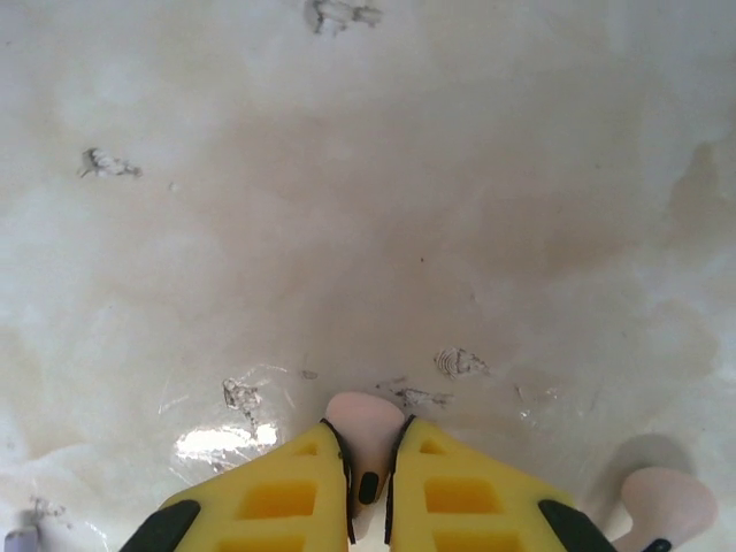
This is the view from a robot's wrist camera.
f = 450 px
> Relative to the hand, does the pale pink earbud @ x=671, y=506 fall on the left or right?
Right
